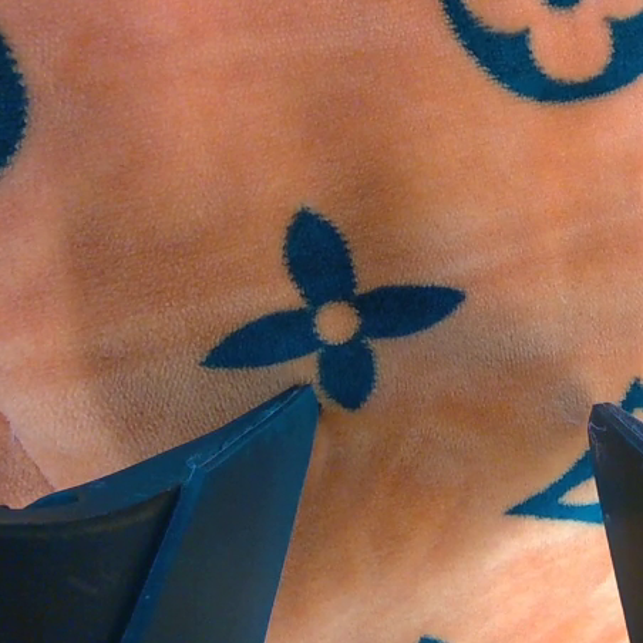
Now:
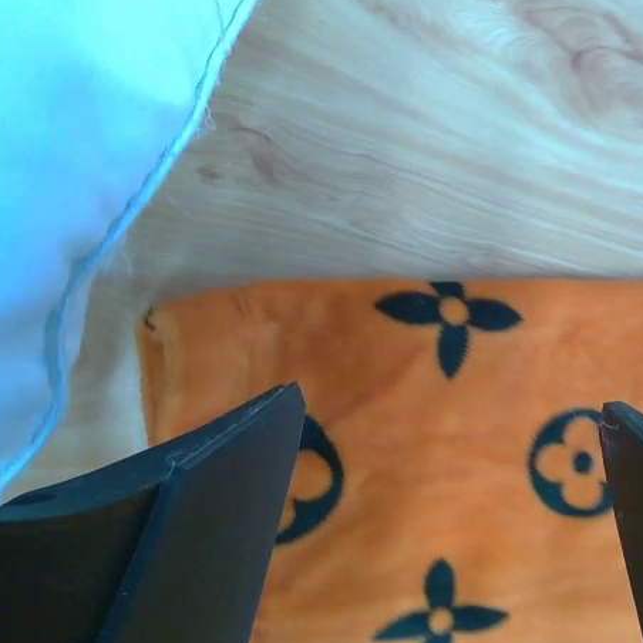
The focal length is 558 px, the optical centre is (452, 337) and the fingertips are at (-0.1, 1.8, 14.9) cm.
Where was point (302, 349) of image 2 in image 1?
out of view
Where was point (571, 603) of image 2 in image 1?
[585, 261]
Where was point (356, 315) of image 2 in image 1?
out of view
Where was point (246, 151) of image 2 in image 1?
out of view
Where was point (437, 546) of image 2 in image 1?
[286, 187]
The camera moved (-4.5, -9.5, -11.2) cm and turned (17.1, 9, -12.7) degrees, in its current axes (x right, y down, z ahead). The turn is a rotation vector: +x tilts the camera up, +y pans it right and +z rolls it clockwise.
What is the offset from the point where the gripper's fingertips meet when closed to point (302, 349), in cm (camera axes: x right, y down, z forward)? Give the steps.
Same point in image 1: out of view, so can't triangulate
Estimated depth ≈ 20.6 cm
Right of the camera = (x - centre x) · depth / focal length = (302 - 452) · 20.6 / 558 = -5.5 cm
Down from the camera = (y - centre y) · depth / focal length = (349 - 337) · 20.6 / 558 = 0.4 cm
From the fingertips = (right, down, depth) - fingertips = (-5.5, 0.4, 20.6) - (-0.1, 1.8, 14.9) = (-5.4, -1.4, 5.7) cm
Between the fingers? no
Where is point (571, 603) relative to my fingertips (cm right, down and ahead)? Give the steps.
Same point in image 1: (585, 261)
Lens distortion: small
Without the rotation = (585, 261) rotated by (-17.1, -9, 12.7) degrees = (491, 449)
Disparity in y = 449 - 603 = -154 px
Pixels from centre = 449 - 337 = 112 px
Depth = (focal length · move down - pixels from centre · move ahead) / disparity = (558 · (-9.5) - 112 · (-11.2)) / (-154) = (-5301 - (-1254.4)) / (-154) = -4046.6 / (-154) = 26.3 cm
Right of the camera ≈ 5.7 cm
Down from the camera ≈ 12.7 cm
From the fingertips = (right, down, depth) - fingertips = (5.7, 12.7, 26.3) - (-0.1, 1.8, 14.9) = (5.8, 10.9, 11.4) cm
Between the fingers? no
